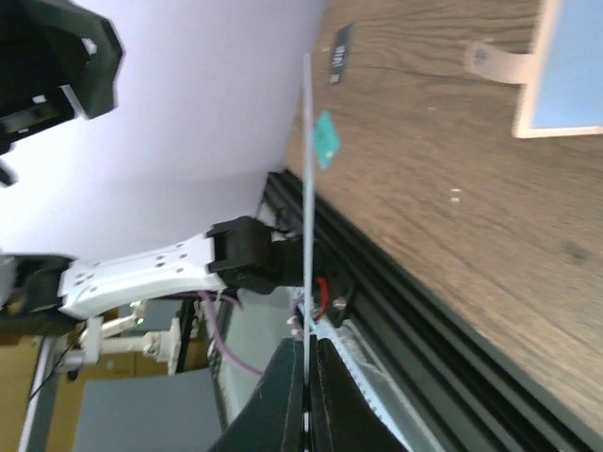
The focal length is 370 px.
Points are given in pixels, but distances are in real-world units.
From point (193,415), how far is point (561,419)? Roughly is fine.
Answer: 3475 millimetres or so.
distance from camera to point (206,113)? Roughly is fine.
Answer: Roughly 685 millimetres.
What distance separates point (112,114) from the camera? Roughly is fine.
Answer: 632 millimetres.
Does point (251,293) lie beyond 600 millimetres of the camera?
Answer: yes
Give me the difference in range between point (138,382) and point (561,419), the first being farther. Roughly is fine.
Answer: 3135 millimetres more distance.
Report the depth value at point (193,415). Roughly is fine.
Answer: Point (193,415) sits about 3159 millimetres away.
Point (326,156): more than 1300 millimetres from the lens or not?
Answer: no
